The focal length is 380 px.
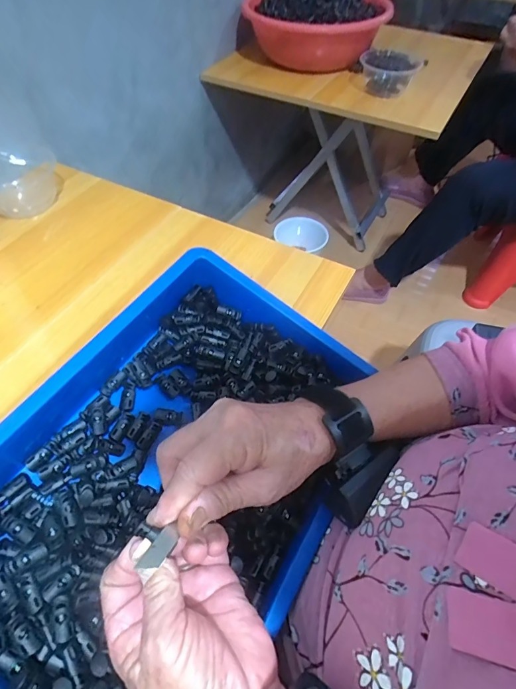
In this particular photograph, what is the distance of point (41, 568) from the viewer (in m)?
0.278

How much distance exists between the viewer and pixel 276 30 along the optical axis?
0.906 m

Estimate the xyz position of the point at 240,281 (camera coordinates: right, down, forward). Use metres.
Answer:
(-0.018, -0.065, 0.392)

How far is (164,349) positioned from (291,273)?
0.883 feet

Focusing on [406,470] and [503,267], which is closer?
[406,470]

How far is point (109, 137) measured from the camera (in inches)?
32.60

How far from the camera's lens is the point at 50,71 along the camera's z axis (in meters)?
0.671

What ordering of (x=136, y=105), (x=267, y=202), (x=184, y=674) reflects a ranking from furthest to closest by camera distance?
(x=267, y=202) → (x=136, y=105) → (x=184, y=674)

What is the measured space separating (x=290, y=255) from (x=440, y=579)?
17.68 inches

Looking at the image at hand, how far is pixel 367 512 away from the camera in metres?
0.278

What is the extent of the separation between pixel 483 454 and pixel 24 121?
816mm

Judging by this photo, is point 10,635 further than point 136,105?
No

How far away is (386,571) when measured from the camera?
0.238m

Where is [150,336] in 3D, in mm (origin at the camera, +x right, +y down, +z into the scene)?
(-116, -9, 411)

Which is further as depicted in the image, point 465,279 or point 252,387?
point 465,279

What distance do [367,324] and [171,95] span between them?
2.594 feet

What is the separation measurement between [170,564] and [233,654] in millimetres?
60

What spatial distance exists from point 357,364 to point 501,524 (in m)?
0.196

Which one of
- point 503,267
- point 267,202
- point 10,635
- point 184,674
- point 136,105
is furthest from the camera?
point 267,202

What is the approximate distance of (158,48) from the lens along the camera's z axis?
2.720 feet

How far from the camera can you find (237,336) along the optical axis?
40.9 cm

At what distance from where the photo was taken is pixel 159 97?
0.902 m

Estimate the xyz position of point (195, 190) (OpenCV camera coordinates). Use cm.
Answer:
(-19.2, -47.6, 118.6)
